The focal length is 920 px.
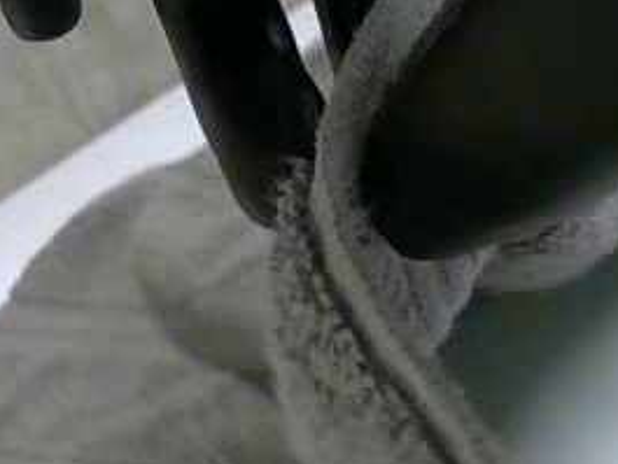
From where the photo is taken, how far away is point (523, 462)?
20.9 cm

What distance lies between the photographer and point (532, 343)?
0.24 meters

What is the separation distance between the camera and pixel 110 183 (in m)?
0.59

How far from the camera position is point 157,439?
282 mm

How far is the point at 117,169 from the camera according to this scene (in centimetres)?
60.6
